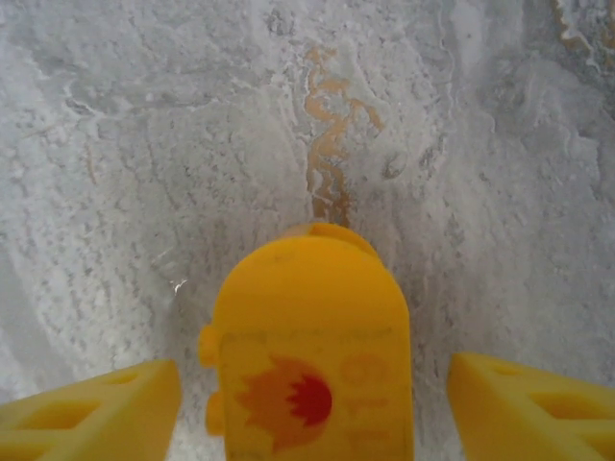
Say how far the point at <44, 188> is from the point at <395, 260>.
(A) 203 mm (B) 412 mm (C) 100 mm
(C)

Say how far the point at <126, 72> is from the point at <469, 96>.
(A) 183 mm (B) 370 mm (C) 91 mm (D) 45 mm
(C)

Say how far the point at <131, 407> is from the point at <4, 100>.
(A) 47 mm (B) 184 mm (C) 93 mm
(C)

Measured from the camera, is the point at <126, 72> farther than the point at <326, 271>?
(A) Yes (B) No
(A)

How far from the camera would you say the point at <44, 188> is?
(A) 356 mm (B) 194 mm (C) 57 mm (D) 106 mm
(D)

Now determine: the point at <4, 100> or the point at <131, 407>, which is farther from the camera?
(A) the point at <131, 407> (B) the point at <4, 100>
(B)

